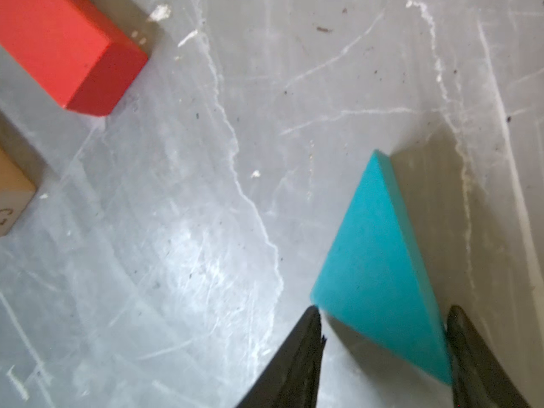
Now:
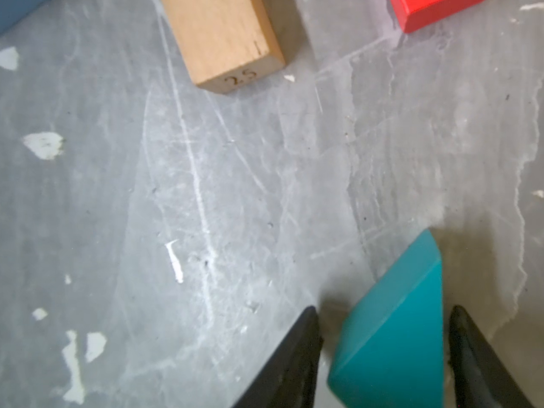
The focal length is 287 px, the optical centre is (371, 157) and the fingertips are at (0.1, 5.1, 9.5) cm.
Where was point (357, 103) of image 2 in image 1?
[95, 186]
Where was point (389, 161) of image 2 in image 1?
[134, 216]
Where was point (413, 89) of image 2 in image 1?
[129, 151]
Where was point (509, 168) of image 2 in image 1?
[224, 168]
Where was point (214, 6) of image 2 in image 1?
out of view
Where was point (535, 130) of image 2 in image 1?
[229, 127]
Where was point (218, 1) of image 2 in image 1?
out of view
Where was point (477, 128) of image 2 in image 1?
[186, 152]
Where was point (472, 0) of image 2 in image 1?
[138, 63]
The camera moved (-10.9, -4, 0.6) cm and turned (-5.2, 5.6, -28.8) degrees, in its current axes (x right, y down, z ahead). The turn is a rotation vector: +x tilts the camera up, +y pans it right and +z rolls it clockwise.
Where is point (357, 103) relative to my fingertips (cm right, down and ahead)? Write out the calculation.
In image 1: (95, 186)
Lens distortion: small
Without the rotation = (95, 186) rotated by (5.2, -5.6, 28.8) degrees = (61, 1)
Shift in x = 61 − 357 = -296 px
Pixels from centre = 61 − 371 = -310 px
Depth = (focal length × move right − pixels from centre × move ahead) ÷ shift = (287 × (-10.9) − (-310) × 0.6) ÷ (-296) = (-3128.3 − (-186)) ÷ (-296) = -2942.3 ÷ (-296) = 9.9 cm
Right of the camera ≈ -0.5 cm
Down from the camera ≈ -1.7 cm
Offset = (right, down, depth) − fingertips = (-0.5, -1.7, 9.9) − (0.1, 5.1, 9.5) = (-0.6, -6.8, 0.4) cm
Between the fingers? no
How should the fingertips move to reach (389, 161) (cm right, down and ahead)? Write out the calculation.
In image 1: (134, 216)
Lens distortion: small
Without the rotation = (134, 216) rotated by (5.2, -5.6, 28.8) degrees = (90, 55)
Shift in x = 90 − 389 = -299 px
Pixels from centre = 90 − 371 = -281 px
Depth = (focal length × move right − pixels from centre × move ahead) ÷ shift = (287 × (-10.9) − (-281) × 0.6) ÷ (-299) = (-3128.3 − (-168.6)) ÷ (-299) = -2959.7 ÷ (-299) = 9.9 cm
Right of the camera = (x − centre x) × depth ÷ focal length = (389 − 371) × 9.9 ÷ 287 = 0.6 cm
Down from the camera = (y − centre y) × depth ÷ focal length = (161 − 157) × 9.9 ÷ 287 = 0.1 cm
Offset = (right, down, depth) − fingertips = (0.6, 0.1, 9.9) − (0.1, 5.1, 9.5) = (0.5, -5.0, 0.4) cm
Between the fingers? no
